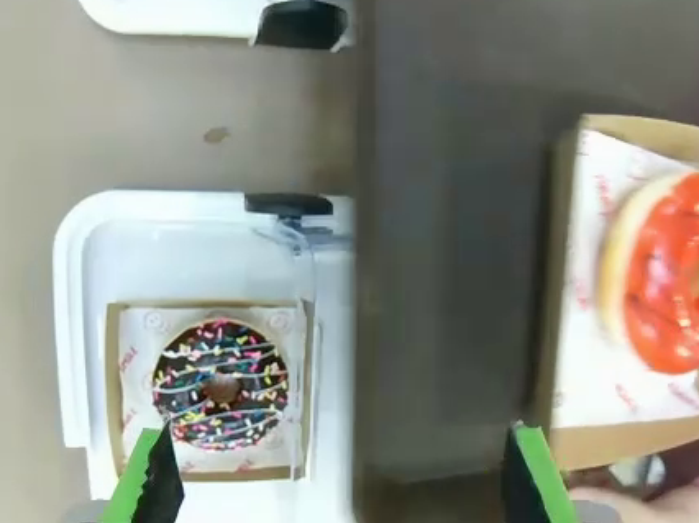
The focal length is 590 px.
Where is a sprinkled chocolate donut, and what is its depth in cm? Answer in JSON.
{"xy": [222, 379], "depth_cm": 39.1}
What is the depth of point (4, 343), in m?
0.390
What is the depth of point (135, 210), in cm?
37.1
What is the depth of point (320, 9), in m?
0.330
